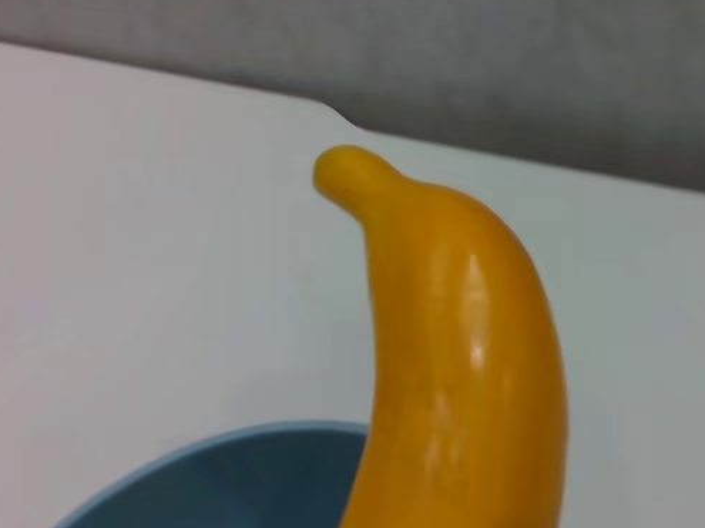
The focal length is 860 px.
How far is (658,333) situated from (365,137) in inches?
9.31

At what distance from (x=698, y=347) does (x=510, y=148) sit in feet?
0.685

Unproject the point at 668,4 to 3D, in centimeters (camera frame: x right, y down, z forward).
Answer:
(16.5, -13.6, 44.7)

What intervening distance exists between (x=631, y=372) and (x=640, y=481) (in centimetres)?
5.8

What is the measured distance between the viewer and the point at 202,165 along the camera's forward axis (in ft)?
1.791

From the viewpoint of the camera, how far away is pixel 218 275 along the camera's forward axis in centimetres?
45.9

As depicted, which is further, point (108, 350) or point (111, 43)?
point (111, 43)

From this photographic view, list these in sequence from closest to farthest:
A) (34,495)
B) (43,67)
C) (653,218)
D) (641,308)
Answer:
(34,495)
(641,308)
(653,218)
(43,67)

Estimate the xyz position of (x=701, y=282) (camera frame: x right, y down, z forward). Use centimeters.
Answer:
(17.0, 0.9, 41.6)

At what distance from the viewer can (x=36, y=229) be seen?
20.00 inches

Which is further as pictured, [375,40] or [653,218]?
[375,40]

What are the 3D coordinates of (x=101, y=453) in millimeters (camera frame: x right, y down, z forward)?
(-106, 80, 373)

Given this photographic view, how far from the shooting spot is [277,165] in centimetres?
53.7

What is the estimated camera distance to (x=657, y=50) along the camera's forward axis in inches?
18.30

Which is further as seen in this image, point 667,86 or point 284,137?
point 284,137

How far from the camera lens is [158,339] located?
0.424m

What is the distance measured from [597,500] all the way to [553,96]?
0.875ft

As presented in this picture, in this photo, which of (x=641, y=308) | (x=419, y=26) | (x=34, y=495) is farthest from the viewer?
(x=419, y=26)

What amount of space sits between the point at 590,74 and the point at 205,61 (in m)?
0.294

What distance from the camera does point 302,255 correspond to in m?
0.464

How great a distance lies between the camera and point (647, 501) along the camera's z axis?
12.84 inches

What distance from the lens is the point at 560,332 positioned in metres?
0.400

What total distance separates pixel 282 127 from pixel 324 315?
190 mm
